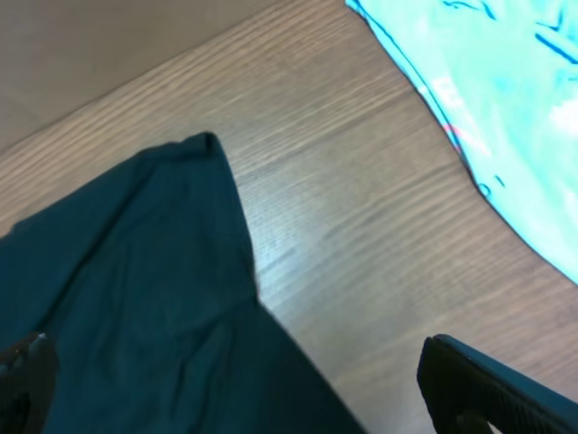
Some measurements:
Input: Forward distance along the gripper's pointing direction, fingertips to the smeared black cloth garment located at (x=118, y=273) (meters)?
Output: about 0.27 meters
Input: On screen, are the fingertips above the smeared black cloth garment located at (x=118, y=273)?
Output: no
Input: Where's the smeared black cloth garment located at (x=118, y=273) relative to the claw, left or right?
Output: left
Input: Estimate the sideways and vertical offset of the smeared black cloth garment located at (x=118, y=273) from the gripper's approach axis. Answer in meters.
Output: left 0.12 meters and down 0.15 meters
